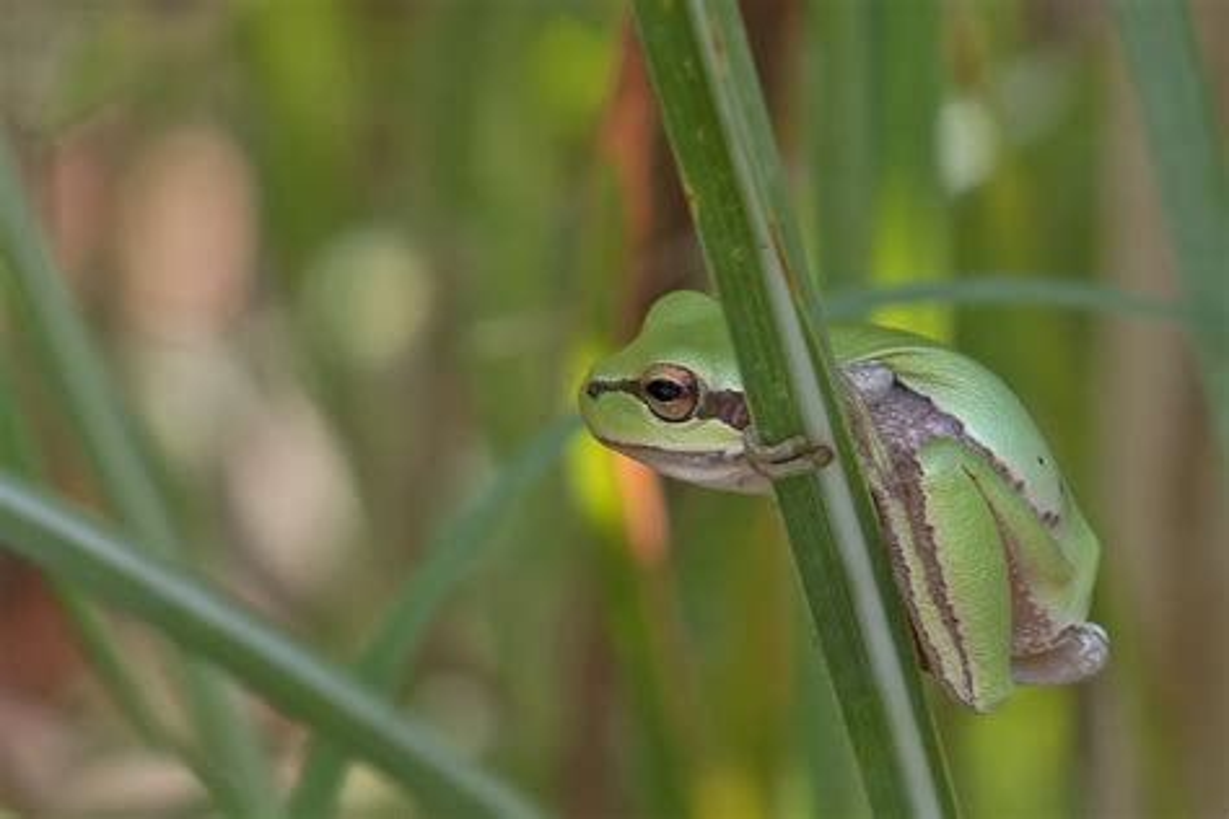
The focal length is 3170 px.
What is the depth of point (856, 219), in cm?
28.2
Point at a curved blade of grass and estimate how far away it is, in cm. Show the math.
Location: (1009, 296)
Edge pixels: (828, 296), (1191, 312)
Apparent size = √((1191 - 828)² + (312 - 296)²) = 363 px
Actual size ≈ 2.9 cm
Distance = focal length × actual size / apparent size = 3170 × 2.9 / 363 = 25.3 cm
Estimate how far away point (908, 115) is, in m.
0.274
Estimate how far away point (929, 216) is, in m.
0.279
